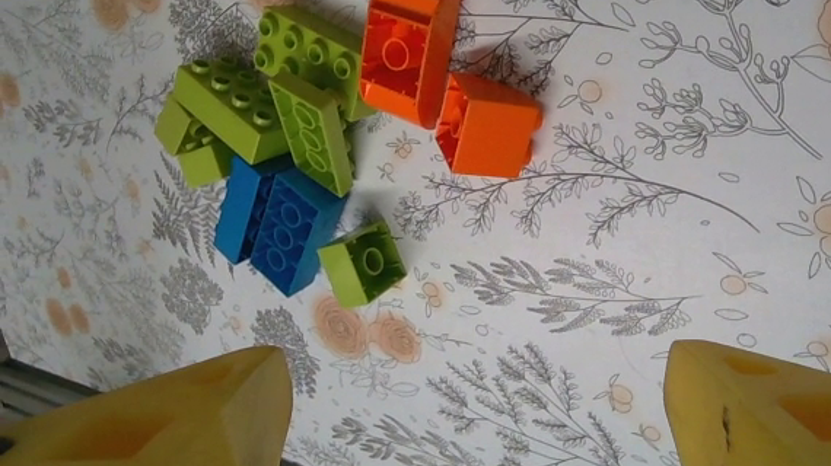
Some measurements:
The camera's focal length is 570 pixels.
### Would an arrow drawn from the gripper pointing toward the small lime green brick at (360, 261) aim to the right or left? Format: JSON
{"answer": "left"}

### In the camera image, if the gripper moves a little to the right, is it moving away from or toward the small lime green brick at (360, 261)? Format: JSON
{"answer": "away from"}

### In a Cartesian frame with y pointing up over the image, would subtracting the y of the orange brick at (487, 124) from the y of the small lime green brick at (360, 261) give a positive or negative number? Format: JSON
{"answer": "negative"}

